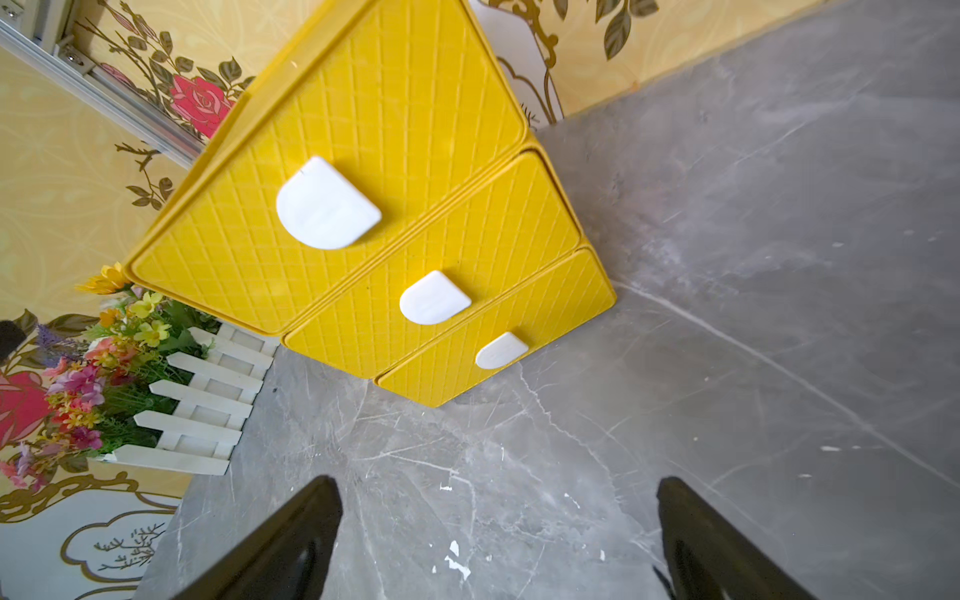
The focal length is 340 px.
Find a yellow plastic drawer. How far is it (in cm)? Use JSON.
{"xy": [568, 294], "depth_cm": 23.4}
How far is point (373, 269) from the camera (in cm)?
18.6
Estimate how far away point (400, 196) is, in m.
0.161
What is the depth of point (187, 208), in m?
0.144
